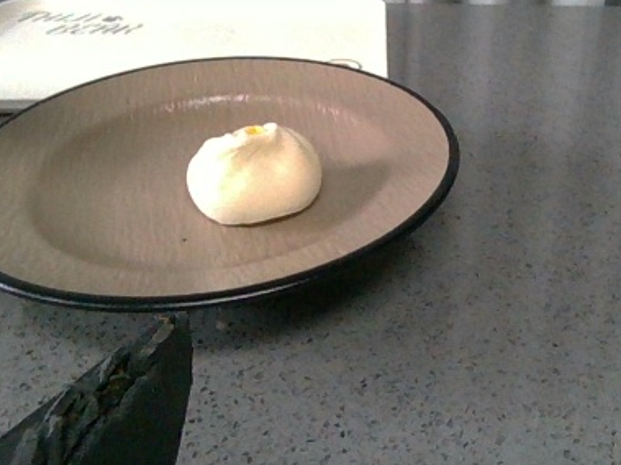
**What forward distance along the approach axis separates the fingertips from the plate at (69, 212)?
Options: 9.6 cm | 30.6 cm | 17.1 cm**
17.1 cm

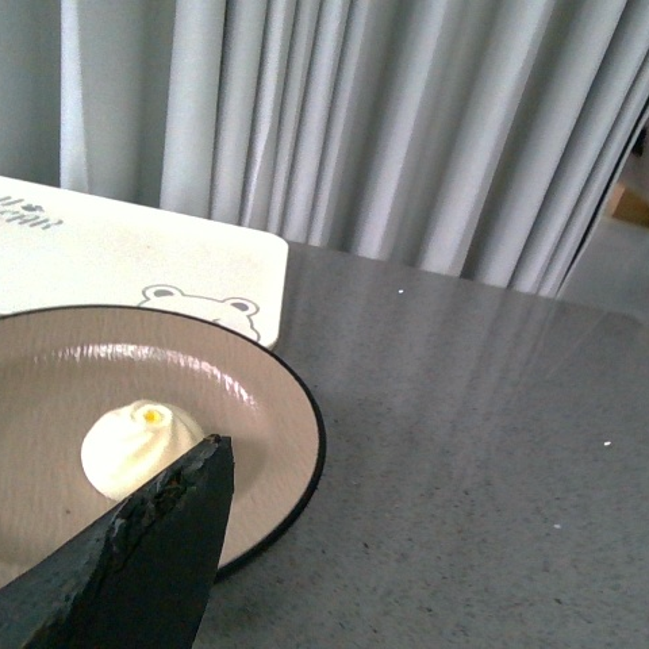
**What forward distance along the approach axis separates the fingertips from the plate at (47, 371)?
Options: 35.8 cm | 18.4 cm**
18.4 cm

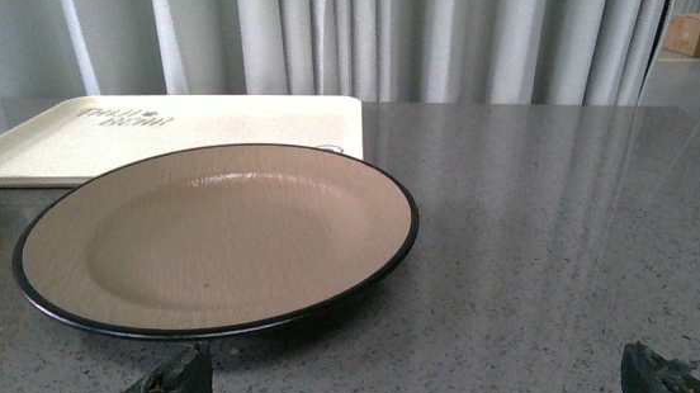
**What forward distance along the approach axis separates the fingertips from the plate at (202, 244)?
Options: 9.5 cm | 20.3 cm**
20.3 cm

